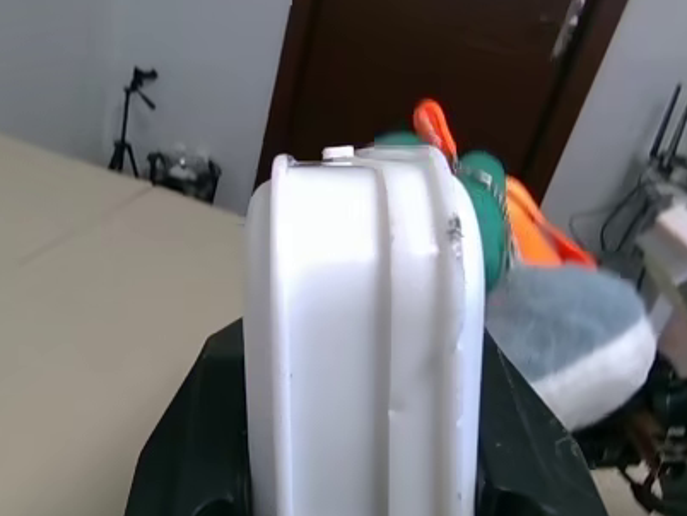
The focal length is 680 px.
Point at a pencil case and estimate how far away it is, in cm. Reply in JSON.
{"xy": [371, 323], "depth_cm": 7.7}
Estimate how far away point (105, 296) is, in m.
0.590
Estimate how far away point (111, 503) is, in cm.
39.7
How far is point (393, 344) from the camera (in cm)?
7.7
